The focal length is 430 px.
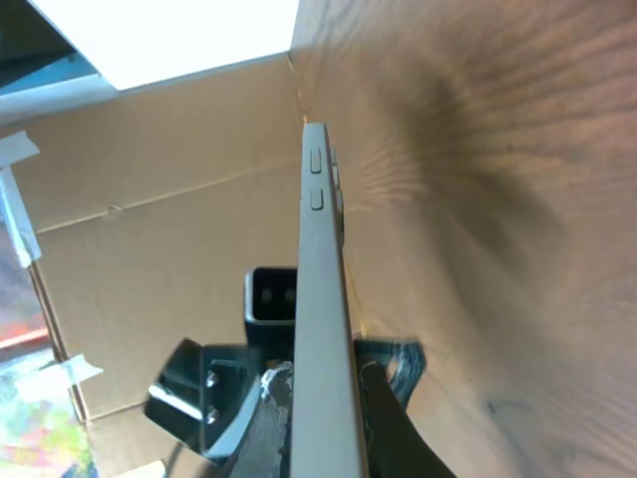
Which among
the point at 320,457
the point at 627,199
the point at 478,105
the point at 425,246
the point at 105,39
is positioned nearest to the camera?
the point at 320,457

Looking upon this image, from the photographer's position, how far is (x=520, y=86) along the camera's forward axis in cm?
24.8

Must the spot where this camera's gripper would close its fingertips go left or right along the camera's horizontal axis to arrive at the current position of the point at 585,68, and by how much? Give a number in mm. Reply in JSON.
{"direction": "right", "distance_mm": 127}

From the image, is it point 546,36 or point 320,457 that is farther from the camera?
point 546,36

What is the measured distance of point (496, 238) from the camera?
320 millimetres

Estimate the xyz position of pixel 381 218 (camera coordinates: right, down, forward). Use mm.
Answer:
(85, -28, 584)

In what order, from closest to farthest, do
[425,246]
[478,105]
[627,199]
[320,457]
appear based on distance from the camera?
[320,457] < [627,199] < [478,105] < [425,246]

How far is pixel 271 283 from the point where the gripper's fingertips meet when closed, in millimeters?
230

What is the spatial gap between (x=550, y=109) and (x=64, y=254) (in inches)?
33.36

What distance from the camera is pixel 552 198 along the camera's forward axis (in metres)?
0.249

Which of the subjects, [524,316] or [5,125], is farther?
[5,125]

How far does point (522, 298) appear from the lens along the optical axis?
0.310 m

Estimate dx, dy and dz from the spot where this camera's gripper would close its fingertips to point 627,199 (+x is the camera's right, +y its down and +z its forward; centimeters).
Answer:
(14.5, -5.3, 10.6)

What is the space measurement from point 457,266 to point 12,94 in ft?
2.795

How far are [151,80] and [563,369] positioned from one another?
0.819 metres

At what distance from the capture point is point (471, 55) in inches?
11.17

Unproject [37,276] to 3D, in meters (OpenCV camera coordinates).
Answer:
(-0.534, 0.072, 0.806)

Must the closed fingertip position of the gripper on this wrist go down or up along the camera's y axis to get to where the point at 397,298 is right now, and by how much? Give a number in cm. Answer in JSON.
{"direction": "down", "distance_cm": 5.1}

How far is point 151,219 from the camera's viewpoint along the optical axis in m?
0.832

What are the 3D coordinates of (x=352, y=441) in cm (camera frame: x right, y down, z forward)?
(0.5, 3.0, 6.4)

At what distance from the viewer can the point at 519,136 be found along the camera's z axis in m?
0.262

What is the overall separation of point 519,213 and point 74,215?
797 mm

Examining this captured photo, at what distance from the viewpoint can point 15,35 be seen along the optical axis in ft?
2.560

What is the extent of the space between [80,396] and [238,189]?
20.01 inches

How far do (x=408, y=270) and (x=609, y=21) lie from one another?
1.251ft

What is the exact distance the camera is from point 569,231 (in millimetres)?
244

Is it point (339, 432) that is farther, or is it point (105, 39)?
point (105, 39)
